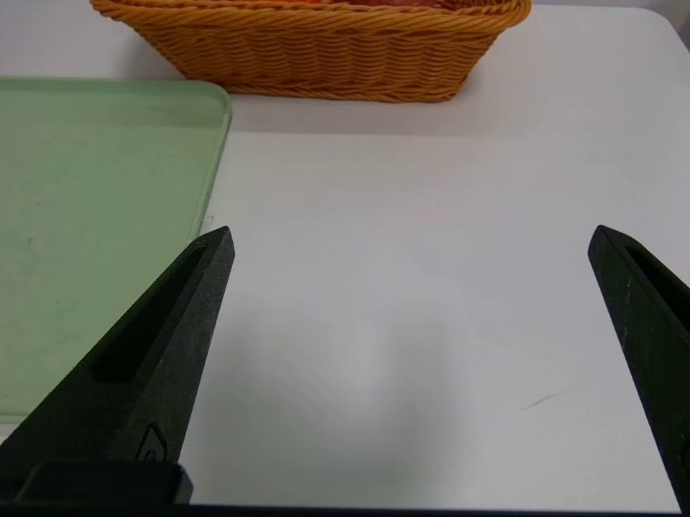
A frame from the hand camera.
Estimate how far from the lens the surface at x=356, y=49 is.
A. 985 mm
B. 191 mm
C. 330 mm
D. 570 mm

C

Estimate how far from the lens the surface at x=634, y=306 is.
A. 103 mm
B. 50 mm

A

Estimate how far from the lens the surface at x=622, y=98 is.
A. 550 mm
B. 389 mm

B

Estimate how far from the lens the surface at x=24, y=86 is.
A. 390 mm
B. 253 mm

A

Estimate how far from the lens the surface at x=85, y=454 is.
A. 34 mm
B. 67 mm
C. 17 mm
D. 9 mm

B

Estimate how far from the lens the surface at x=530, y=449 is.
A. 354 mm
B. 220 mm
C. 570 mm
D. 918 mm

B

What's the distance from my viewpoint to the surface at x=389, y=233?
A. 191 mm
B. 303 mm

B

